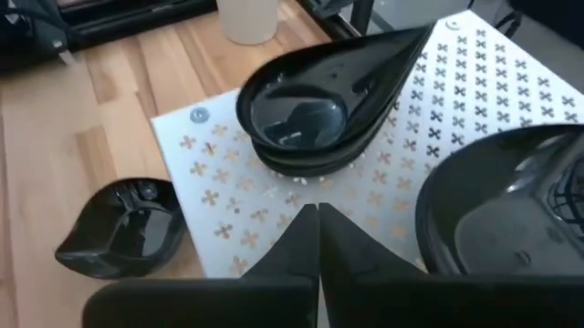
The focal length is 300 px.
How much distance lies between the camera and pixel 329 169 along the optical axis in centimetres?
12.6

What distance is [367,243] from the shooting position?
73 millimetres

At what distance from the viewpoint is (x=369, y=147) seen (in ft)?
0.451

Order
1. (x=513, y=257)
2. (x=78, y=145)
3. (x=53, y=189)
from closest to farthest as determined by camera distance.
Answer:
(x=513, y=257), (x=53, y=189), (x=78, y=145)

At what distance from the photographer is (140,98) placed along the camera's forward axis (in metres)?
0.323

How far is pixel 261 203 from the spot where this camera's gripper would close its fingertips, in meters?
0.025

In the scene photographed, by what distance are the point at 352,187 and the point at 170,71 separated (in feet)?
0.979

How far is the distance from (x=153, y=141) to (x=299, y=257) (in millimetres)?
273

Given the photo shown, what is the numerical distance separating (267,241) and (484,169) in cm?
9.0

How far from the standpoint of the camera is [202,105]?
0.145 m

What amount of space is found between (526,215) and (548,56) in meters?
2.172

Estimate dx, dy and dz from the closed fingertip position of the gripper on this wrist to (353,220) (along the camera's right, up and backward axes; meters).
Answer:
(0.016, -0.004, -0.011)

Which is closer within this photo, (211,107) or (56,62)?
(211,107)

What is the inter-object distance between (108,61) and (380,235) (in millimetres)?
374

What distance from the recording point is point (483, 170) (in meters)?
0.115

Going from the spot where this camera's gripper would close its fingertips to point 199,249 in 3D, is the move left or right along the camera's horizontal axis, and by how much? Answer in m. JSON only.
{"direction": "left", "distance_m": 0.045}

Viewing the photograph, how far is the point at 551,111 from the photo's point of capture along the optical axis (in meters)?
0.151

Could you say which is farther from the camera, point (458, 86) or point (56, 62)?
point (56, 62)

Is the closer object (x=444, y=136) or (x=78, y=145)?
(x=444, y=136)

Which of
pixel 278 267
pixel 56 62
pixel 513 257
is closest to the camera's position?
pixel 278 267

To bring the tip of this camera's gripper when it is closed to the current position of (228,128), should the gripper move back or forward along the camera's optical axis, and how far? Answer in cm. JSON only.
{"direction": "forward", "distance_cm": 3.0}

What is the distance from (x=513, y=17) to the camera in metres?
1.451

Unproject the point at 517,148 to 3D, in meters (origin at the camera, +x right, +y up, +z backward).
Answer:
(0.091, 0.007, -0.116)

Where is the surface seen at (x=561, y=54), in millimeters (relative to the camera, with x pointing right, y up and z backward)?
(1554, 642, -1672)

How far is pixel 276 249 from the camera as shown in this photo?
70 mm

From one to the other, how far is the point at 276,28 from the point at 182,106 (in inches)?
6.31

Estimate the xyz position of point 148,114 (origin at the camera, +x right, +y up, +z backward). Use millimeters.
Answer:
(-150, 56, -313)
